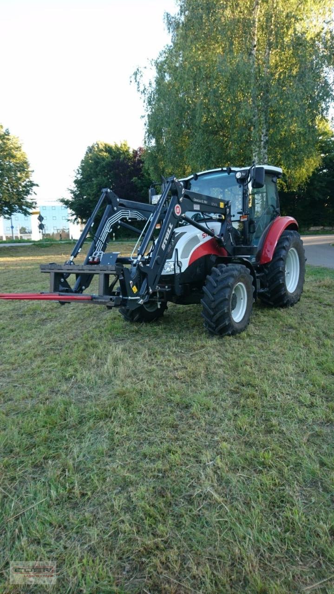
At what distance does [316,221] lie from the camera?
113 ft

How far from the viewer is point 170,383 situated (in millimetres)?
3660

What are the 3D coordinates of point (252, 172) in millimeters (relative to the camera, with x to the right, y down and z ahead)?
(1185, -1738, 5430)

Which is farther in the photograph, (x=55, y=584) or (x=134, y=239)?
(x=134, y=239)

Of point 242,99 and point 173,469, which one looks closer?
point 173,469

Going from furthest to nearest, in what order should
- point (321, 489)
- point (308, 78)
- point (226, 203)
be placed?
point (308, 78), point (226, 203), point (321, 489)

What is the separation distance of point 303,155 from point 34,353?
46.2 ft

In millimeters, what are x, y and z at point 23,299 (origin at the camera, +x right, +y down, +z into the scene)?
(-1453, 21, 3943)

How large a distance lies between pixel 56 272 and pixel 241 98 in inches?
510

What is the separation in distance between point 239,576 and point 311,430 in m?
1.31

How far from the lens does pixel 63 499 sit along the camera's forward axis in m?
2.20

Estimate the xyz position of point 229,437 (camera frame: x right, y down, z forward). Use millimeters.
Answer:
(435, 986, 2725)

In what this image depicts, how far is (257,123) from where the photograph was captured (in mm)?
14734

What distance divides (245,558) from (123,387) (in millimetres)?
1946

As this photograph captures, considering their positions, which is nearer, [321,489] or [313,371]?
[321,489]

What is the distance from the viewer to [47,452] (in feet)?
8.59

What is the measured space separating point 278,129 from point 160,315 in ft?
38.0

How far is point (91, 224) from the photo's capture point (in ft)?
17.3

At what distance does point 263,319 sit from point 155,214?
242 cm

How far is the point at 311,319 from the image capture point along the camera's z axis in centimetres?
571

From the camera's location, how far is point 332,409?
10.1 feet

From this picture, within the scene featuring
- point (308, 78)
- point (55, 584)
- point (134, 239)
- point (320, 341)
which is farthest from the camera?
point (134, 239)

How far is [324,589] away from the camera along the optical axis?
5.48 ft
